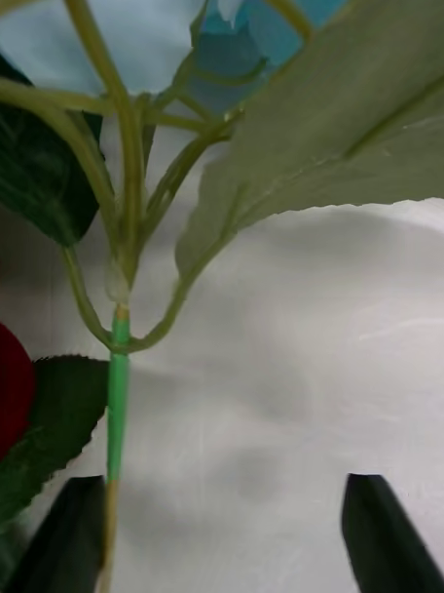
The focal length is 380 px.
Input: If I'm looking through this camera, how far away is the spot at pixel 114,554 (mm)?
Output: 118 millimeters.
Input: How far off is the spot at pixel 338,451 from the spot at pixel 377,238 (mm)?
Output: 68 millimeters.
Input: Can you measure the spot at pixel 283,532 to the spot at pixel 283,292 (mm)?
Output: 80 millimeters.
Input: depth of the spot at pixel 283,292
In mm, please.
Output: 111 millimeters.
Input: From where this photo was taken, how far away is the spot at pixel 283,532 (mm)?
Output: 125 millimeters.
